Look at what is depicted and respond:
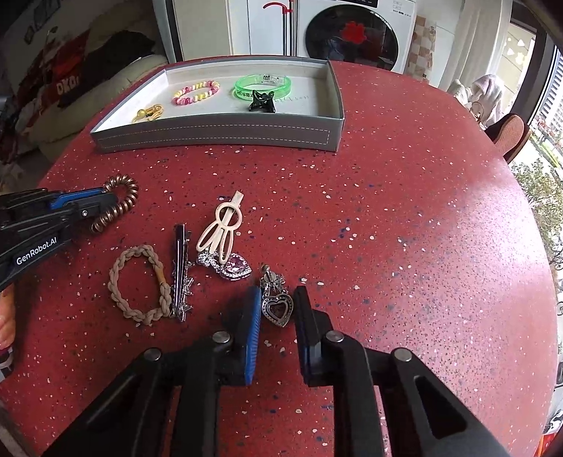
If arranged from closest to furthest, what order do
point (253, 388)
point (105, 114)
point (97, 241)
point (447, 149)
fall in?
point (253, 388) < point (97, 241) < point (447, 149) < point (105, 114)

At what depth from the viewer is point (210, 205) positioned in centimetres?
16.7

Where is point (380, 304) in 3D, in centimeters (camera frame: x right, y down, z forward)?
(6.2, 4.7, 12.7)

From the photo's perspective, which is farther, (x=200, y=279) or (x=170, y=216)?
(x=170, y=216)

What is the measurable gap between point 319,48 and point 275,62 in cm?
96.2

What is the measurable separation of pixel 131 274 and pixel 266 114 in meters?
0.16

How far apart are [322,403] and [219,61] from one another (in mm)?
446

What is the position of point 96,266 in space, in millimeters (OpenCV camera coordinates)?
(-150, 29, 137)

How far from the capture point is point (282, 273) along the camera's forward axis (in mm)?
139

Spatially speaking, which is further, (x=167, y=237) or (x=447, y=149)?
(x=447, y=149)

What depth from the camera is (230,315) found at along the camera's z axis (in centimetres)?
12.4

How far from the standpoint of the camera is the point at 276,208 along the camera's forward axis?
6.52 inches

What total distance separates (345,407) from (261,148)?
0.20m

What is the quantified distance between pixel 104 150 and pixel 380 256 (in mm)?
324

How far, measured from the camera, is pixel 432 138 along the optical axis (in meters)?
0.23

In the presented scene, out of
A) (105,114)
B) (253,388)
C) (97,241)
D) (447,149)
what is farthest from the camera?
(105,114)

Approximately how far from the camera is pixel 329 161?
0.20 m

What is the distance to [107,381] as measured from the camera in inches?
3.57

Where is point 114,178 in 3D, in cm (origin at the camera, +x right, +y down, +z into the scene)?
(-15.8, -5.0, 17.0)

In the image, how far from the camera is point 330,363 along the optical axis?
6.5cm

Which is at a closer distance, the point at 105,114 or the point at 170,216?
the point at 170,216

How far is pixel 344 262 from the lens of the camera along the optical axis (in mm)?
143

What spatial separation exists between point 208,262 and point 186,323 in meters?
0.04
